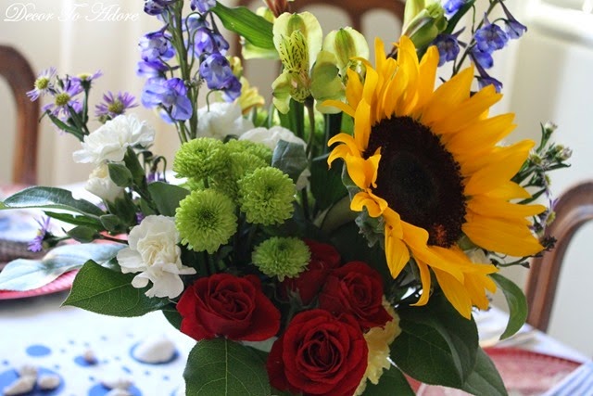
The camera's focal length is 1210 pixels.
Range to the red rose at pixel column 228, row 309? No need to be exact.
Close to 621 millimeters.

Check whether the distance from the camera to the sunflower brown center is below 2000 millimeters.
yes

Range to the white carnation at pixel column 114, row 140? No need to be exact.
It's roughly 660 millimeters from the lens.

